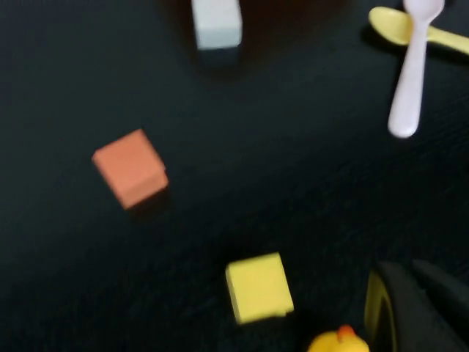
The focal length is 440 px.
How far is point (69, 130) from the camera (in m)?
0.368
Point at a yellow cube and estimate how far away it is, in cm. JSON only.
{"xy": [259, 292], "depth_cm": 29.4}
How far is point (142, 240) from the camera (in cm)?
34.0
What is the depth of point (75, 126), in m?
0.369
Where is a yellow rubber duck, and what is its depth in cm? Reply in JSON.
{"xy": [342, 340], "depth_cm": 29.2}
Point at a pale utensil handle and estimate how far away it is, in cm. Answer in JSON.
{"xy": [404, 115], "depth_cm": 38.5}
